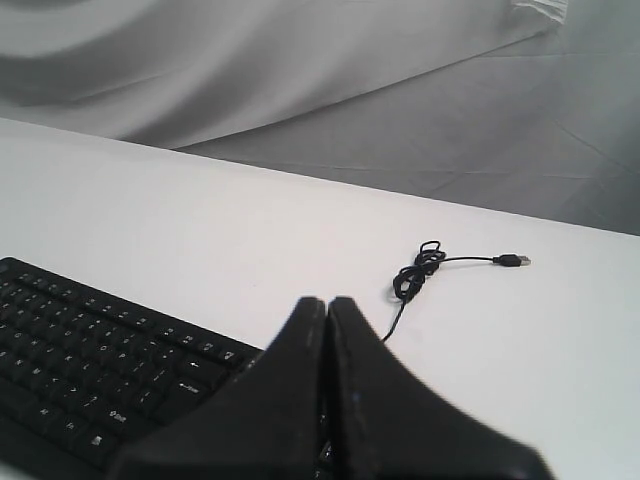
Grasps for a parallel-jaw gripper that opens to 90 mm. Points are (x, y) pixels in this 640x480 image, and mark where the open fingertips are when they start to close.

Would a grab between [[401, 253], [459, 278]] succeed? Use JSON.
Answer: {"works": true}

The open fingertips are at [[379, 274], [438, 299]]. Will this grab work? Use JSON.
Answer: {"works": true}

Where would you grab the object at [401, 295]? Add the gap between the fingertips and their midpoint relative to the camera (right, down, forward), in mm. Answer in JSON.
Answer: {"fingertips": [[385, 270], [443, 290]], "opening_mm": 61, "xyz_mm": [93, 58, 488]}

